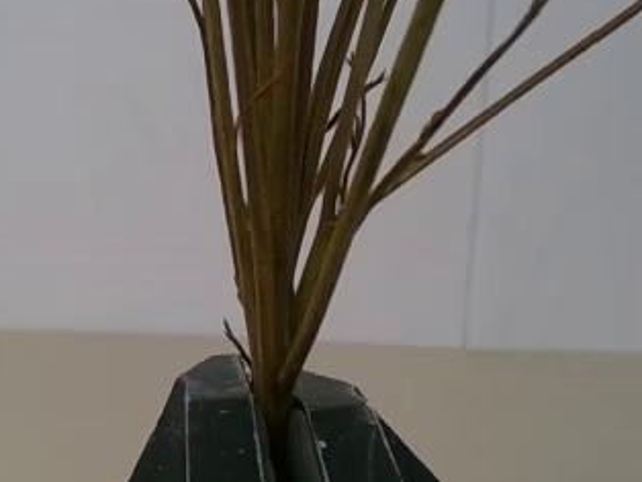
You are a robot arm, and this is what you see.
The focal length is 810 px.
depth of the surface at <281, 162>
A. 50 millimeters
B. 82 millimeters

B

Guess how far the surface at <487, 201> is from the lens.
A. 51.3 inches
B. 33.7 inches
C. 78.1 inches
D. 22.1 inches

D

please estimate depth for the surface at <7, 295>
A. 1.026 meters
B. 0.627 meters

B

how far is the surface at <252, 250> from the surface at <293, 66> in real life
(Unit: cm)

1.9 centimeters

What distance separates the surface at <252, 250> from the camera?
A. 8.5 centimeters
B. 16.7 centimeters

A

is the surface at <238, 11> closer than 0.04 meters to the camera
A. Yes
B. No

B

